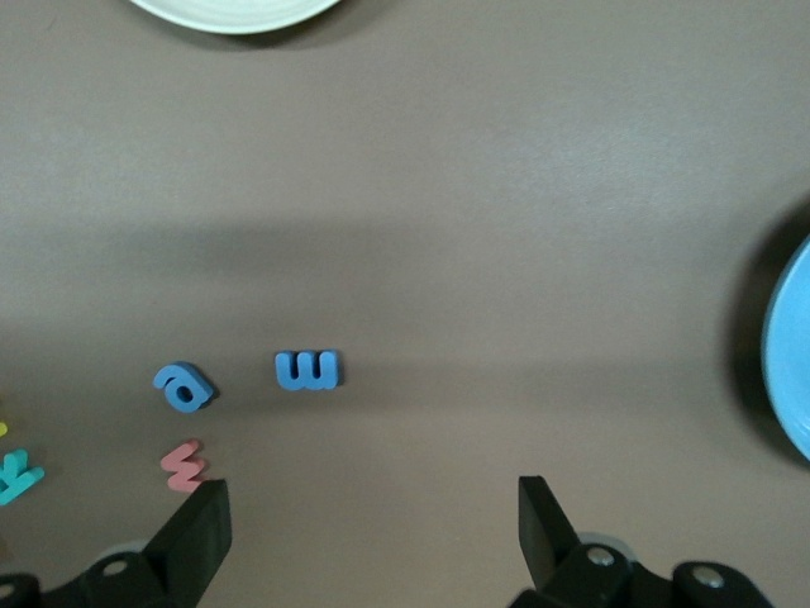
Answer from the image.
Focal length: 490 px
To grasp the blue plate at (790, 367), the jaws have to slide right.
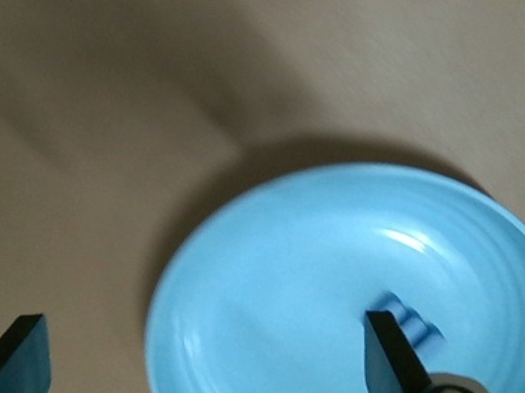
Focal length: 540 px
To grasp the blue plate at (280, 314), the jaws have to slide right.
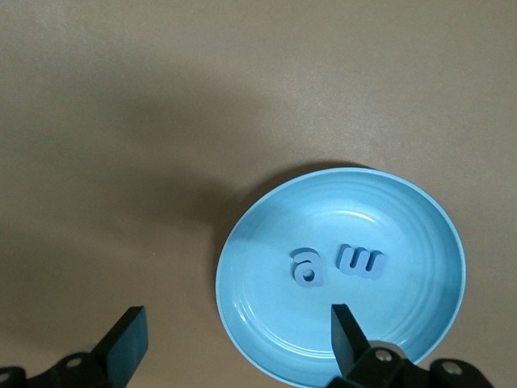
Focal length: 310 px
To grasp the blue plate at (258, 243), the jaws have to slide right.
